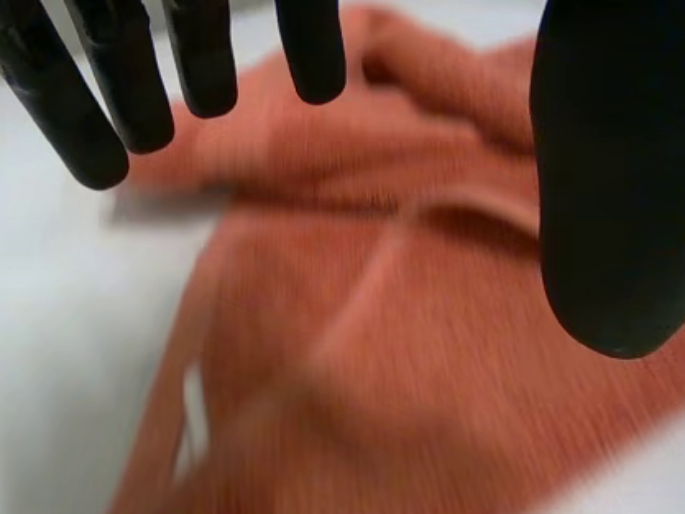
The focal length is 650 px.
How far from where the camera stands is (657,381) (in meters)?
0.27

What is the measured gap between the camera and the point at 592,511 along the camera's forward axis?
0.23 m

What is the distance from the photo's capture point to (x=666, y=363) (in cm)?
27.3

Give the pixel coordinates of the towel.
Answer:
(342, 404)

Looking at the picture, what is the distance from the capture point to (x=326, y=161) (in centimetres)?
36.1
